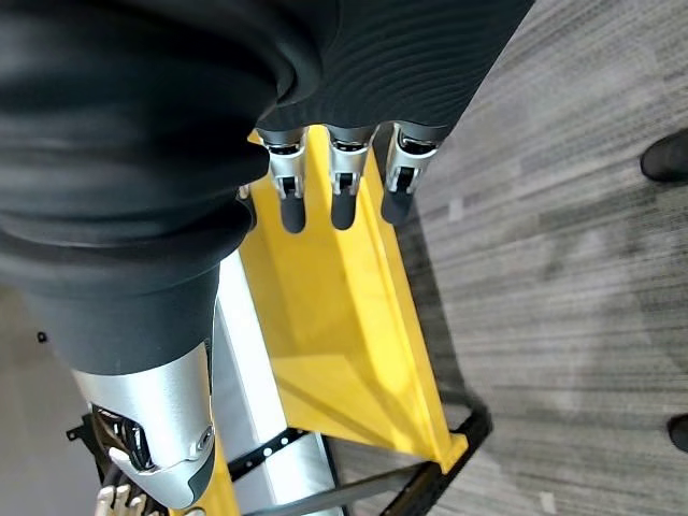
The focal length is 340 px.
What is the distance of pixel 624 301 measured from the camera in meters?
0.456

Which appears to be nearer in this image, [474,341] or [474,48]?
[474,48]

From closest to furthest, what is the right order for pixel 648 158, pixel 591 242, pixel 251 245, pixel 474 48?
1. pixel 474 48
2. pixel 648 158
3. pixel 591 242
4. pixel 251 245

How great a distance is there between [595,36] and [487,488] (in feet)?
2.464

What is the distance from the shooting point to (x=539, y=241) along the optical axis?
51.3cm

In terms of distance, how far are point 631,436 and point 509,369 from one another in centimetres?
17.4

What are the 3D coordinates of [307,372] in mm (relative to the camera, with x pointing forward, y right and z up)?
(692, -39, -202)

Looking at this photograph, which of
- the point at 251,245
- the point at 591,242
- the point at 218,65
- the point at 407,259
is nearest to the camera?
the point at 218,65

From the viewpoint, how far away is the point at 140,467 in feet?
0.268

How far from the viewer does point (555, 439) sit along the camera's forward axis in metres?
0.546

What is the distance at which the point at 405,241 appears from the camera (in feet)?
2.198

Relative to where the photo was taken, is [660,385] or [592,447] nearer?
[660,385]

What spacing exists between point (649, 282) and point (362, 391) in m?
0.432

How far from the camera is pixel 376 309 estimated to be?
525 millimetres

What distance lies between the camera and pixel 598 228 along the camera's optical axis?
462 mm

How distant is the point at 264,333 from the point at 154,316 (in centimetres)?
74.9

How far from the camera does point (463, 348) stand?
0.626m

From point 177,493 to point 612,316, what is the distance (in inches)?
22.73

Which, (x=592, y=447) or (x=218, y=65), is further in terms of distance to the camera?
(x=592, y=447)

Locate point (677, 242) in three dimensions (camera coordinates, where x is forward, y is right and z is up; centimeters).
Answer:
(41.0, 43.2, 3.9)

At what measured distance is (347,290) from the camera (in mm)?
562

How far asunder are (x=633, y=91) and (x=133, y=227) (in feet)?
1.941

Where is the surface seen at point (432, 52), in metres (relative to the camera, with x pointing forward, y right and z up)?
(0.069, 0.021, 0.045)
